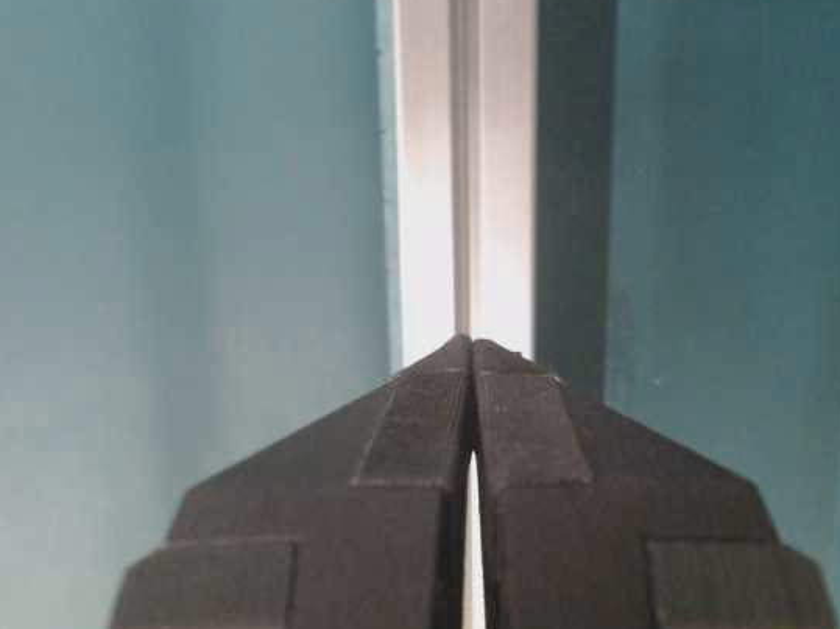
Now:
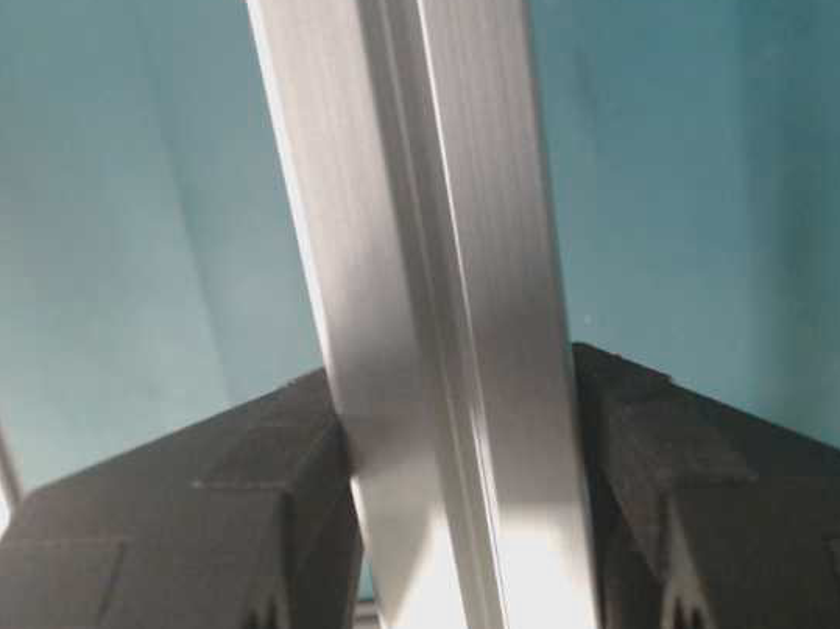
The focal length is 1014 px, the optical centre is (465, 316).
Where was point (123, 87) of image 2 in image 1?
out of view
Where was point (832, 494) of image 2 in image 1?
on the gripper
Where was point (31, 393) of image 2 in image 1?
out of view
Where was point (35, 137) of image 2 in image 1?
out of view
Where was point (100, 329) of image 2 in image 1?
out of view
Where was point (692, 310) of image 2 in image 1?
out of view
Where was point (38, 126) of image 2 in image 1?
out of view
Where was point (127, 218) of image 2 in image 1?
out of view
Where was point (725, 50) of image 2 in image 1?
out of view
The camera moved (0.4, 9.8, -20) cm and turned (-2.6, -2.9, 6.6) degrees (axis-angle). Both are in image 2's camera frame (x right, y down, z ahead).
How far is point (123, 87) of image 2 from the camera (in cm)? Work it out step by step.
Same point in image 1: out of view, so can't triangulate
Depth: about 48.3 cm
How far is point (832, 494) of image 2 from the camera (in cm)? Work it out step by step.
Same point in image 1: it moves with the camera, so can't triangulate
Depth: about 8.8 cm
